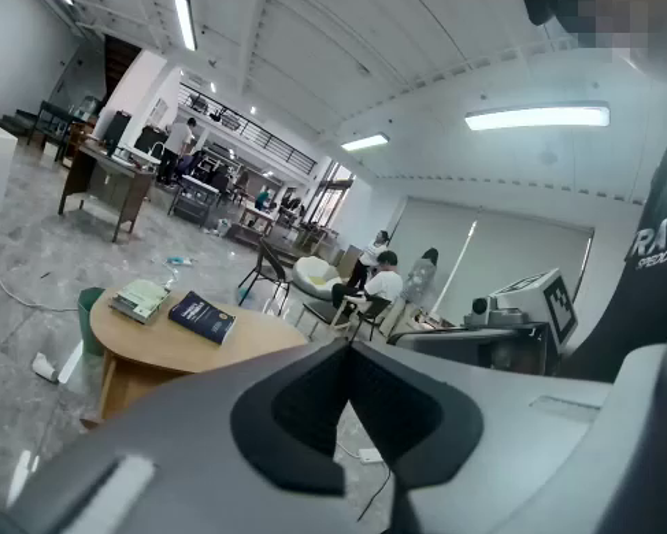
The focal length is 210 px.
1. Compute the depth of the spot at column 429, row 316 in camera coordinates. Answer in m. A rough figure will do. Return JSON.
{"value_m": 3.3}
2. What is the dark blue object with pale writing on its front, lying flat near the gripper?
A book.
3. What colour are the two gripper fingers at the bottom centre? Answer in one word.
Black
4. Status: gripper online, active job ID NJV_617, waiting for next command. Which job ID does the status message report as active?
The active job ID is NJV_617.
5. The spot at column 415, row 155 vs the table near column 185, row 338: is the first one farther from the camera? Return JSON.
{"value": true}
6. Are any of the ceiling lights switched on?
Yes, they are on.
